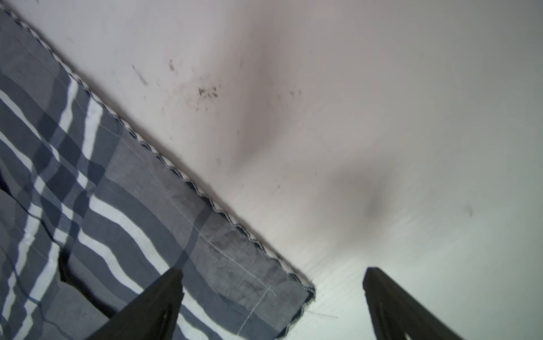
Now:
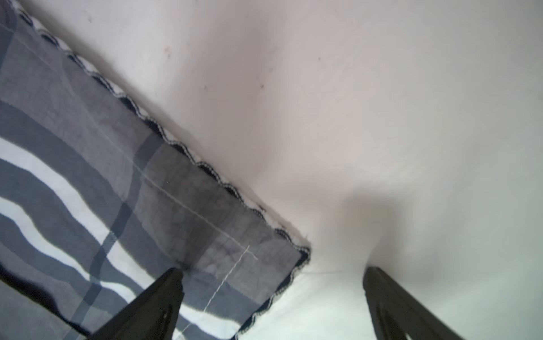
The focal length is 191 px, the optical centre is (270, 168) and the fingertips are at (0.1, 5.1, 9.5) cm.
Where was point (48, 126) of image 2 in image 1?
[135, 195]
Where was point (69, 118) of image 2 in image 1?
[149, 190]
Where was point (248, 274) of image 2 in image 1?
[270, 307]
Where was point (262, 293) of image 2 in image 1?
[280, 322]
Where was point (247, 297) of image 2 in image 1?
[269, 325]
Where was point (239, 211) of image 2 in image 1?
[263, 259]
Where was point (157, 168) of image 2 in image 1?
[209, 229]
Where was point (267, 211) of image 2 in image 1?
[282, 259]
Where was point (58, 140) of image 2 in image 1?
[140, 204]
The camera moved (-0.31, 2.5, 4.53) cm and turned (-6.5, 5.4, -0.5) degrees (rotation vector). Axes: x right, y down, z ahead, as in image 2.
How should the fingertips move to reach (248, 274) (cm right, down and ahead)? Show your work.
In image 1: (270, 307)
Lens distortion: small
Without the rotation = (270, 307) rotated by (6.5, -5.4, 0.5) degrees = (252, 277)
Disparity in x = 252 - 248 = 4 px, too small to triangulate
Depth ~ 10.4 cm
Right of the camera ~ -1.2 cm
Down from the camera ~ 5.4 cm
Offset = (right, down, depth) - fingertips = (-1.2, 5.4, 10.4) - (0.1, 5.1, 9.5) = (-1.3, 0.3, 0.9) cm
Between the fingers? maybe
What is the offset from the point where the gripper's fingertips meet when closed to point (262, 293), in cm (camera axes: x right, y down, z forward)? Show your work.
In image 1: (280, 322)
Lens distortion: small
Without the rotation = (280, 322) rotated by (6.5, -5.4, 0.5) degrees = (261, 289)
Disparity in y = 289 - 293 = -4 px, too small to triangulate
Depth ~ 10.6 cm
Right of the camera ~ -0.5 cm
Down from the camera ~ 6.5 cm
Offset = (right, down, depth) - fingertips = (-0.5, 6.5, 10.6) - (0.1, 5.1, 9.5) = (-0.6, 1.4, 1.1) cm
Between the fingers? maybe
